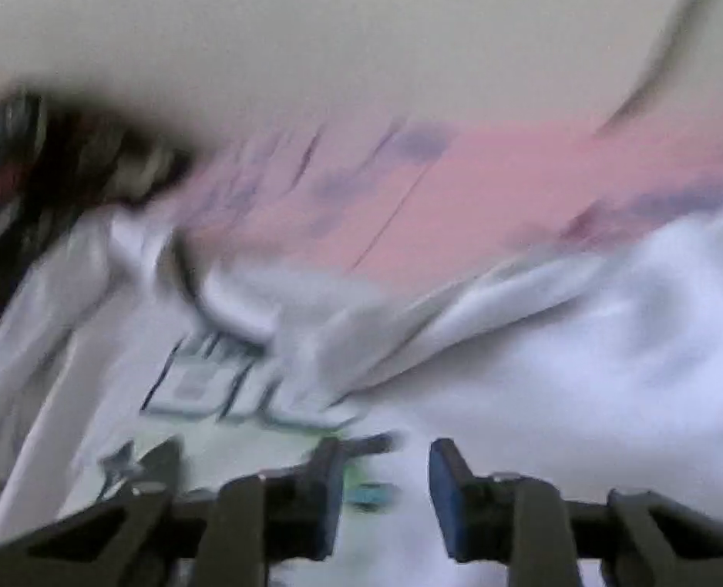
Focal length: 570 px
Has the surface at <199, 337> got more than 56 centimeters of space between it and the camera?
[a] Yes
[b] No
b
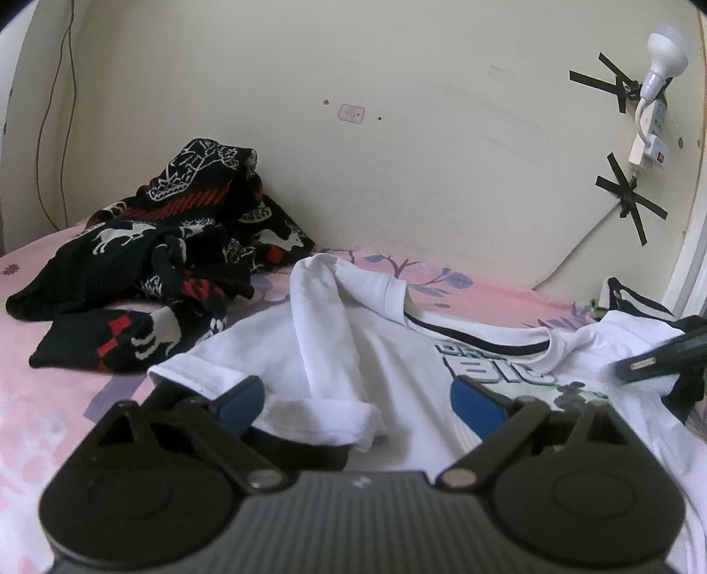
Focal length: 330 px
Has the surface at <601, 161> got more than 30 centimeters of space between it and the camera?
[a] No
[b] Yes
b
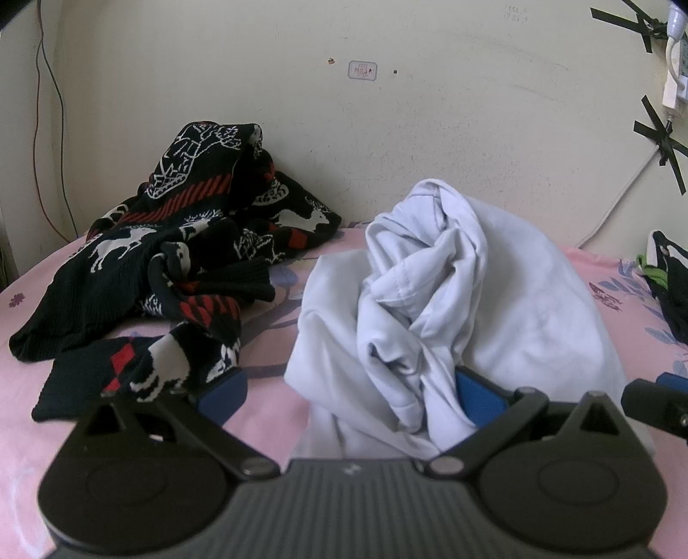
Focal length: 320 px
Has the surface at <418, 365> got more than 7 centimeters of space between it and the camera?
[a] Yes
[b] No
a
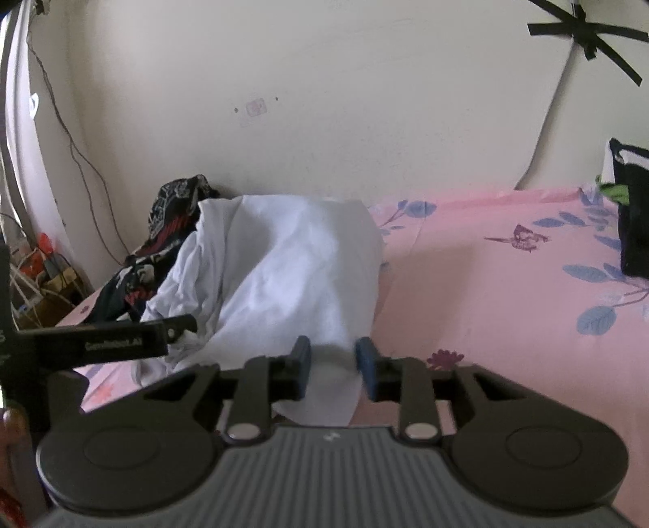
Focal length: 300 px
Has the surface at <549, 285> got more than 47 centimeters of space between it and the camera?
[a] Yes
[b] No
b
